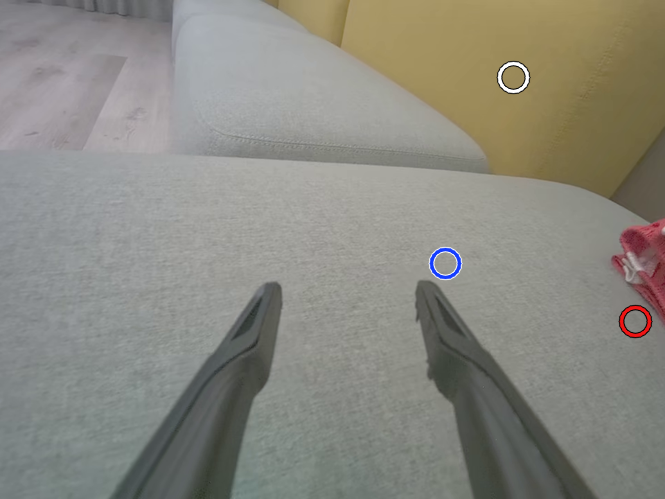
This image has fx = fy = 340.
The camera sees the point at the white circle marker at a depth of 65.3 cm.
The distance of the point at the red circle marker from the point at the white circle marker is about 59.5 cm.
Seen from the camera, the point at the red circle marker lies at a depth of 22.6 cm.
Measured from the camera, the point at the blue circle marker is 22.5 cm away.
